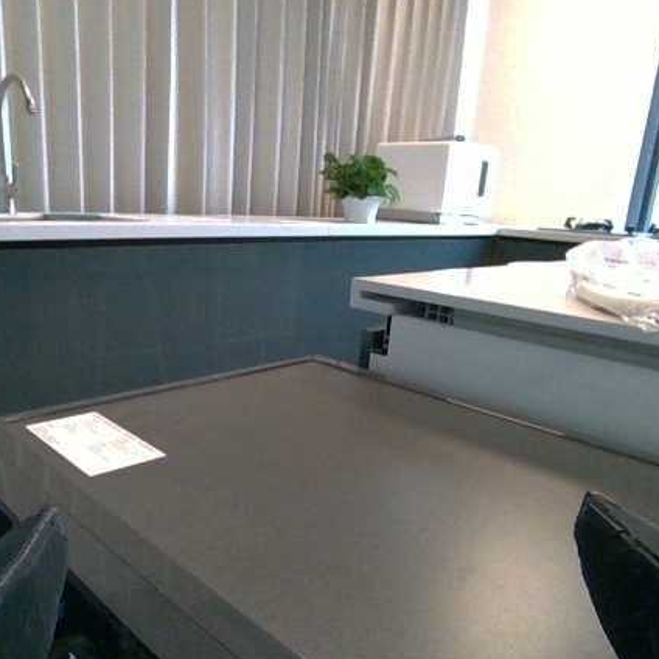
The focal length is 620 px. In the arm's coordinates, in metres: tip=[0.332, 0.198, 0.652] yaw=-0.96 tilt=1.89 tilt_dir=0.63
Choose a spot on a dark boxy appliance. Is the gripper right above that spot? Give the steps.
Dark boxy appliance: pixel (325, 549)
Where the gripper would land: below the image
Offset right in the image ≈ 0.048 m
Offset up in the image ≈ 0.280 m
Image right, in the arm's axes = (cos(yaw), sin(yaw)) = (cos(-0.96), sin(-0.96)) = (0.574, -0.819)
Image up, in the arm's axes = (-sin(yaw), cos(yaw)) = (0.819, 0.574)
Move = offset right × image right + offset up × image up = 0.048 × (0.574, -0.819) + 0.280 × (0.819, 0.574) = (0.257, 0.121) m
New position = tip + move = (0.332, 0.198) + (0.257, 0.121) = (0.589, 0.319) m
Distance to move = √(0.257² + 0.121²) = 0.284 m
Lined up (within 0.02 m)? 0.284 ≥ 0.02, so no
